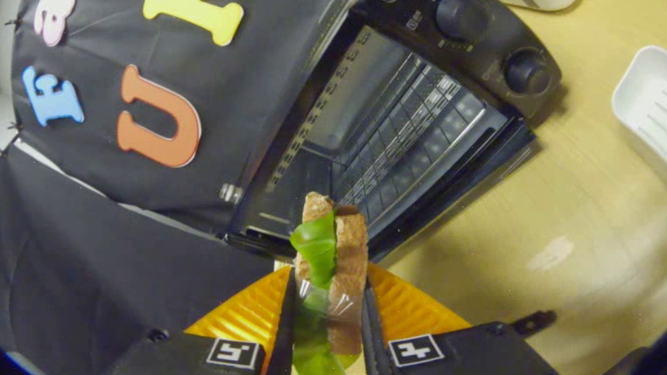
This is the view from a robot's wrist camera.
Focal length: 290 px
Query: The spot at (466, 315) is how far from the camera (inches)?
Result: 7.5 in
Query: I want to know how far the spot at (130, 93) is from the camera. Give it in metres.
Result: 0.585 m
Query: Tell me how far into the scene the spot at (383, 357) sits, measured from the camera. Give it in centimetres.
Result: 7.1 cm
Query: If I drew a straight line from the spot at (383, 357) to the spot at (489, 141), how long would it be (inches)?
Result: 8.0 in
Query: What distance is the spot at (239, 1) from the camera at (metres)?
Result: 0.461 m
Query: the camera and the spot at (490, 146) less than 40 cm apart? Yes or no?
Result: yes
